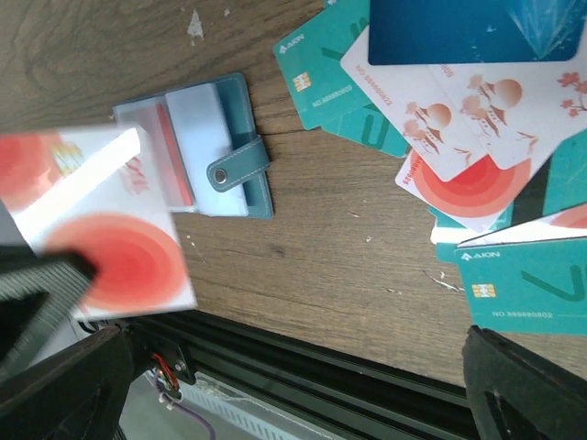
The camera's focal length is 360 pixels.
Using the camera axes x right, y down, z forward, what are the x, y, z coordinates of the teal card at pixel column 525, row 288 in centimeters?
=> (12.0, 3.5, 18.3)
